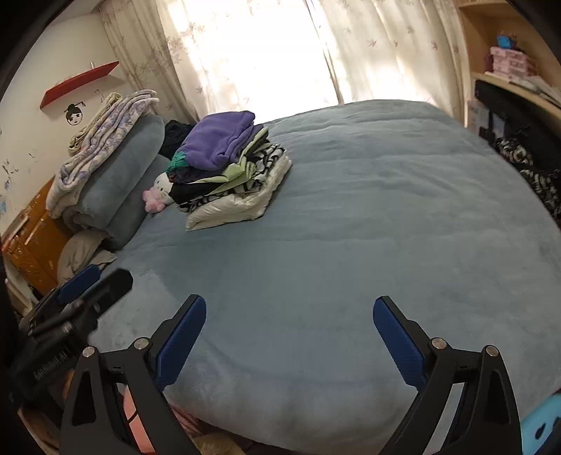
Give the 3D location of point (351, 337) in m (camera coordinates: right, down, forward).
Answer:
(0.109, 0.174, 0.336)

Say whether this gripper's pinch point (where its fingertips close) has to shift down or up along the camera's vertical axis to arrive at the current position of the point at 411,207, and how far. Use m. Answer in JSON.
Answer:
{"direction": "up", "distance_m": 0.116}

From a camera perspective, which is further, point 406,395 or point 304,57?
point 304,57

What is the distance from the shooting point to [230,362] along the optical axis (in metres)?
0.351

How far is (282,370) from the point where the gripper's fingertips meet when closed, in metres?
0.274

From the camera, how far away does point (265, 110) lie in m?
1.522

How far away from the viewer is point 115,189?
82.0 cm

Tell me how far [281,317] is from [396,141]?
0.794 meters

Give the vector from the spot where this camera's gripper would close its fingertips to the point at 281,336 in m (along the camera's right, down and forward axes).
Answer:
(-0.015, 0.146, 0.242)

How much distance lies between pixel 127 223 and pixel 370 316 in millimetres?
1183

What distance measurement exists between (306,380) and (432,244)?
38.3 cm

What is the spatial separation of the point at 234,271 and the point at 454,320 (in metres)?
0.494

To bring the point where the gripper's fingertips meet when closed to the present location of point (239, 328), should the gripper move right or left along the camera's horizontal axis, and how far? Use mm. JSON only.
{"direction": "left", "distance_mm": 100}

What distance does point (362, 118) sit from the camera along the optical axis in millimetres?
1007

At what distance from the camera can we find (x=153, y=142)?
1.003 metres

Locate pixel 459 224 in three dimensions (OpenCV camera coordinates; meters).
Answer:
(0.426, -0.034, 0.415)

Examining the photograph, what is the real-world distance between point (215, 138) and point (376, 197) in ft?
1.721

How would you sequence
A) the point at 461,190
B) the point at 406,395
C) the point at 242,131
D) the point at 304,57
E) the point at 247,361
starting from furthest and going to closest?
1. the point at 304,57
2. the point at 242,131
3. the point at 461,190
4. the point at 247,361
5. the point at 406,395

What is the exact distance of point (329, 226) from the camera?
535 millimetres

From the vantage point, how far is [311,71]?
1.227 meters

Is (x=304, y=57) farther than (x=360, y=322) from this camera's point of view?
Yes

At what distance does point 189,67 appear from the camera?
1.256 m

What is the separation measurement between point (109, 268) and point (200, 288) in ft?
2.227

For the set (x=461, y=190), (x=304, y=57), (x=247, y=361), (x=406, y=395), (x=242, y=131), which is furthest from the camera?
(x=304, y=57)

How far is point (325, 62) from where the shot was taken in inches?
44.91

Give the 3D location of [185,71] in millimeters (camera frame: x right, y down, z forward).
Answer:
(-881, -1424, 1277)

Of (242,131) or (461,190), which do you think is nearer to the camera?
(461,190)
